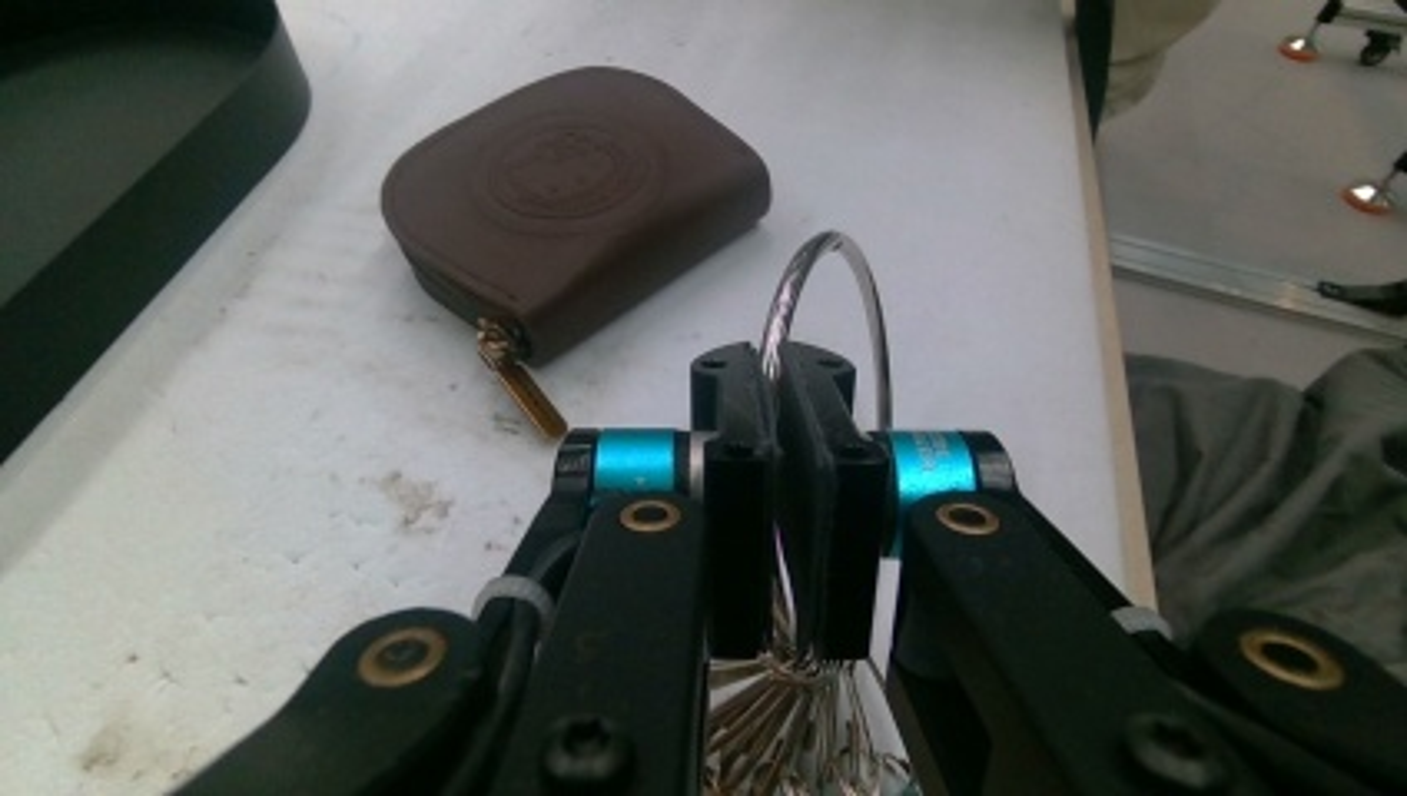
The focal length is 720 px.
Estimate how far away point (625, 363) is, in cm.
21.1
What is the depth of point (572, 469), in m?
0.089
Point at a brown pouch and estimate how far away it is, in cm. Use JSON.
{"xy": [572, 200], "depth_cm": 21.2}
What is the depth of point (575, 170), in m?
0.220
